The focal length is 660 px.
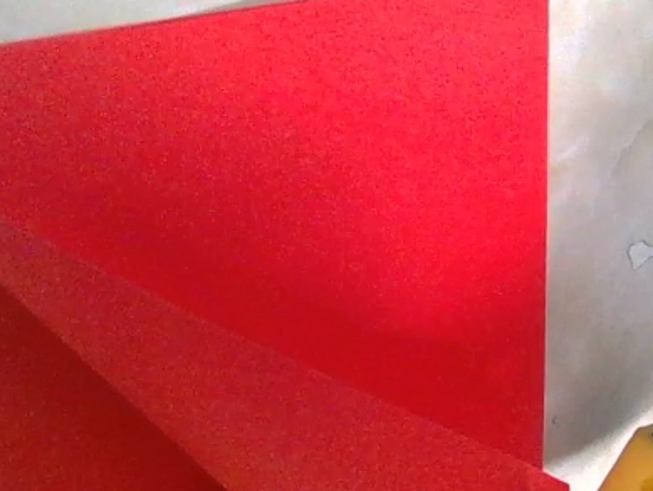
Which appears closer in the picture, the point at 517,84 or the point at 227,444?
the point at 227,444

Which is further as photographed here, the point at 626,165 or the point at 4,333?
the point at 626,165

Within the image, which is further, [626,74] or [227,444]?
[626,74]

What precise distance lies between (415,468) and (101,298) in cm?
4.1

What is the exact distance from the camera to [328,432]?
0.07 m

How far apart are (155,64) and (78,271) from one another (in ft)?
0.08

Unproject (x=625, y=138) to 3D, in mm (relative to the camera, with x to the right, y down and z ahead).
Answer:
(63, -23, 137)

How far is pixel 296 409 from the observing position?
7.1 centimetres

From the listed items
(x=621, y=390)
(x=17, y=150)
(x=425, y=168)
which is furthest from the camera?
(x=621, y=390)

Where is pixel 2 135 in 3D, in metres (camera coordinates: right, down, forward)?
(-0.031, -0.011, 0.067)

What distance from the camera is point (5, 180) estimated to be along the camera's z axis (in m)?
0.07

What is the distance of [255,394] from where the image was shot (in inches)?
2.72

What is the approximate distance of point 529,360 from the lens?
125 mm

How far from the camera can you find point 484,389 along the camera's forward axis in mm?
118

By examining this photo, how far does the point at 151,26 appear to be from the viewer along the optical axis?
0.243ft

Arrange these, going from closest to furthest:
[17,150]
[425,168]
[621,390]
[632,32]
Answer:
[17,150], [425,168], [632,32], [621,390]

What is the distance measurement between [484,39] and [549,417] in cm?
8.1

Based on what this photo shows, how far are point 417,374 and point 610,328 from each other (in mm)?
65

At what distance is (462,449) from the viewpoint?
0.262ft

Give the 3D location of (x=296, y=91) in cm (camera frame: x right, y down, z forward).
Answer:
(-0.4, -1.9, 8.5)

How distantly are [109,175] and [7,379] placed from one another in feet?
0.08

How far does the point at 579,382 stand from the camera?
0.14 m

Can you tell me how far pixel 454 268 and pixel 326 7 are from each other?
0.148ft
